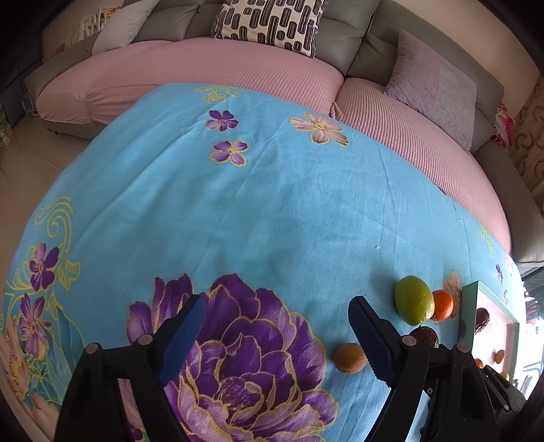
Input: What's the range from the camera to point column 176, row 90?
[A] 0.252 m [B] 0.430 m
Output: [A]
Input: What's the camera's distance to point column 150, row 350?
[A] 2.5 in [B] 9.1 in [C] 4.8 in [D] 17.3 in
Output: [A]
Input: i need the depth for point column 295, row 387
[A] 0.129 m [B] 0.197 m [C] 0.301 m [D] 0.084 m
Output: [A]
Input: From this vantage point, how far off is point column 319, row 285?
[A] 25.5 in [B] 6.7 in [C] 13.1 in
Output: [B]
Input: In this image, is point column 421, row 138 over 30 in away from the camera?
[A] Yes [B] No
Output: [B]
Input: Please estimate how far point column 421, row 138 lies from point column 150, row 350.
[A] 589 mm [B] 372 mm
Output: [A]
